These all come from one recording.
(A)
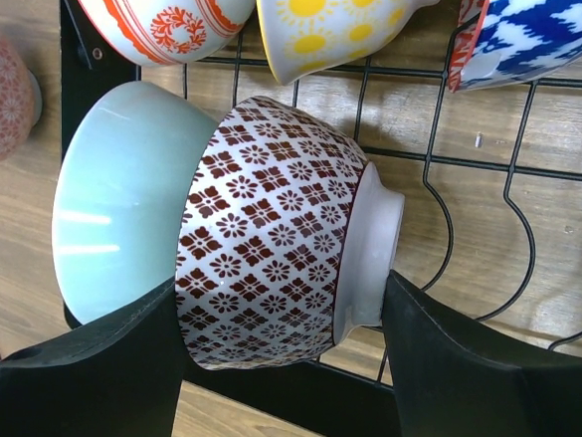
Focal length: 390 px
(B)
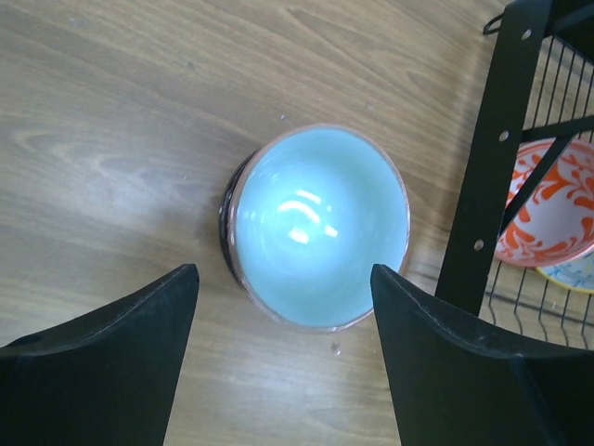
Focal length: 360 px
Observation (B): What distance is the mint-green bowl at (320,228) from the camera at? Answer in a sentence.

That's 24 centimeters.

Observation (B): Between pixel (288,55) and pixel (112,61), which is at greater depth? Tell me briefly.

Pixel (288,55), by depth.

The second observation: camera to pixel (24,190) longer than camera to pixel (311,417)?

nope

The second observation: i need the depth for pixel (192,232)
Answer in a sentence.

Pixel (192,232) sits about 27 centimeters away.

